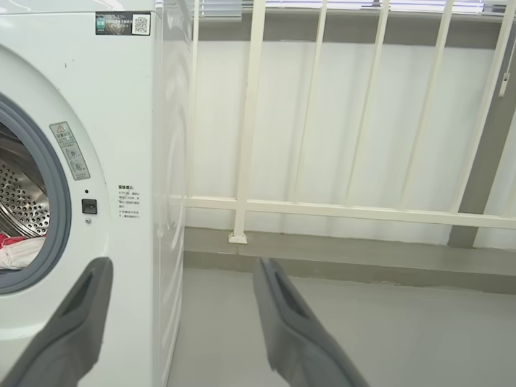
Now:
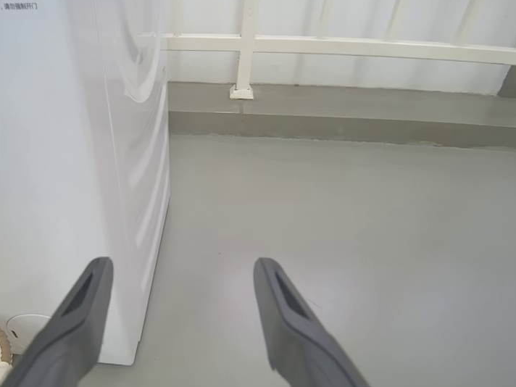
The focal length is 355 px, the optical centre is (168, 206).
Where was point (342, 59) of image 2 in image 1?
[316, 216]
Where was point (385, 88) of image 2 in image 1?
[353, 239]
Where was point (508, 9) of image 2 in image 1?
[437, 185]
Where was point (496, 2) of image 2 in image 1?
[426, 180]
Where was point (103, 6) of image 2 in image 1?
[161, 211]
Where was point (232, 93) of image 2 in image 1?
[231, 239]
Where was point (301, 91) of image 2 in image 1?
[285, 239]
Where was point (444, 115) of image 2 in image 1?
[400, 263]
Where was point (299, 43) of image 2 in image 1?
[280, 205]
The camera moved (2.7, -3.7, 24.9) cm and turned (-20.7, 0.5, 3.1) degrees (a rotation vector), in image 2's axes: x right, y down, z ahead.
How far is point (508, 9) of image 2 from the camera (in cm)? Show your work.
Match in image 1: (437, 185)
Lens distortion: too large to triangulate
Depth by eye ≈ 89.4 cm
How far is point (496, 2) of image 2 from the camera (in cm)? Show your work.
Match in image 1: (426, 180)
Lens distortion: too large to triangulate
Depth by eye ≈ 88.8 cm
